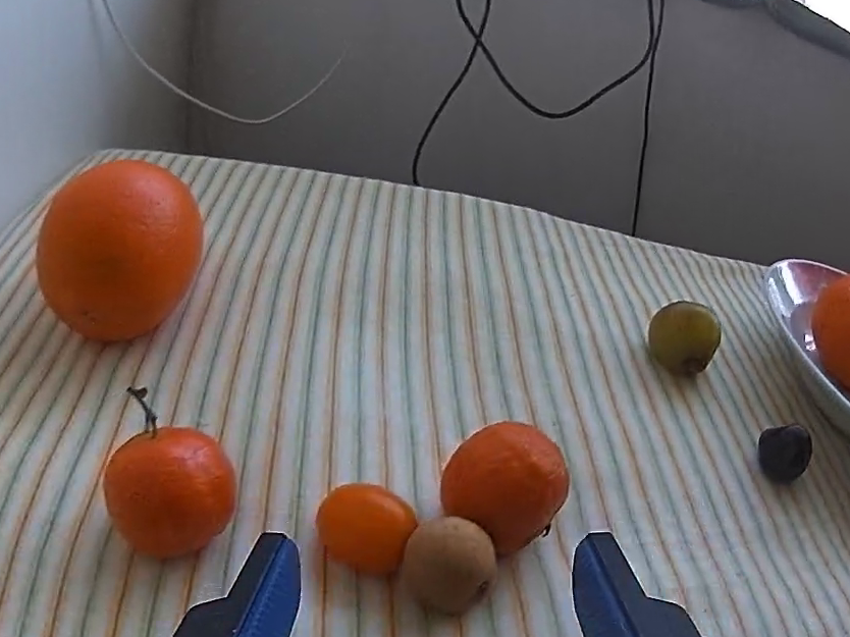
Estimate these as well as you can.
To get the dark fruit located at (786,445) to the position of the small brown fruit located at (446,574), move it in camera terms 13.8 centimeters to the left, 2.3 centimeters down and 7.2 centimeters back.
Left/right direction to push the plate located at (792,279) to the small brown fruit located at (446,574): left.
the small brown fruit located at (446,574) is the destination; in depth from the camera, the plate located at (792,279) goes closer
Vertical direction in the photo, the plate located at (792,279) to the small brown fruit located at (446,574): down.
